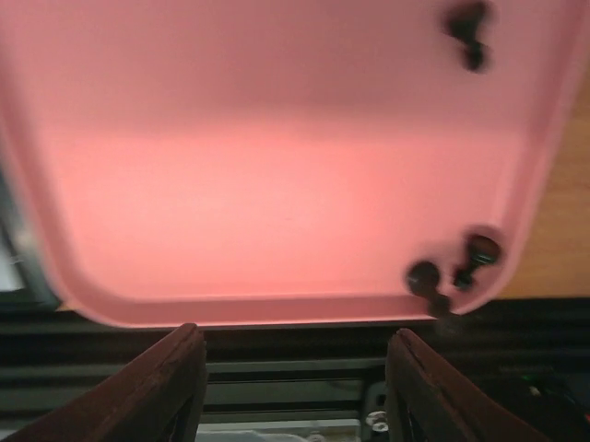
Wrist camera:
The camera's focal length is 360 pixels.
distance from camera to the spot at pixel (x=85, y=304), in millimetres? Around 175 millimetres
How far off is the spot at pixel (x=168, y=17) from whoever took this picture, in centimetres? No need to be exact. Around 13 centimetres
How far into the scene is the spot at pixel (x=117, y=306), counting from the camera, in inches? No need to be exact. Around 7 inches
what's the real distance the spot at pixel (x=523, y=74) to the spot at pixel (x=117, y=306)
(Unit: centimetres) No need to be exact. Around 21 centimetres
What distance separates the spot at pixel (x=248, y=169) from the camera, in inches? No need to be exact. Around 6 inches
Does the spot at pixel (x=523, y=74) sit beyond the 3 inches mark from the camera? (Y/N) Y
